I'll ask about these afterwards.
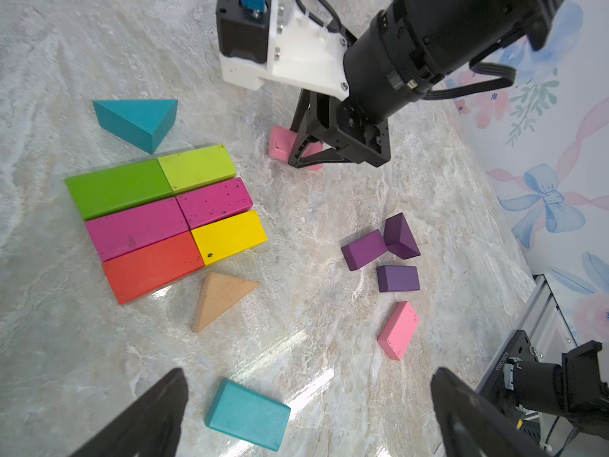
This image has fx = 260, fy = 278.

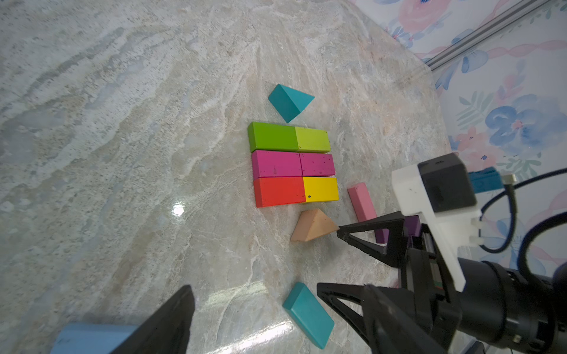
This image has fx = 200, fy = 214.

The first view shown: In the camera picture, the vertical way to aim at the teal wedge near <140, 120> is up.
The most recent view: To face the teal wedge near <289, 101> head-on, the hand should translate 1.3 centimetres right and 5.8 centimetres up.
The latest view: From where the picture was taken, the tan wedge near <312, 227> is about 21.8 centimetres away.
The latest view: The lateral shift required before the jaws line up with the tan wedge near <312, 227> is 3.7 centimetres right.
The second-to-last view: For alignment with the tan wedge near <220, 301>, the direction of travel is left.
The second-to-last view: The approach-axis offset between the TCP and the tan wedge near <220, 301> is 8.8 centimetres.
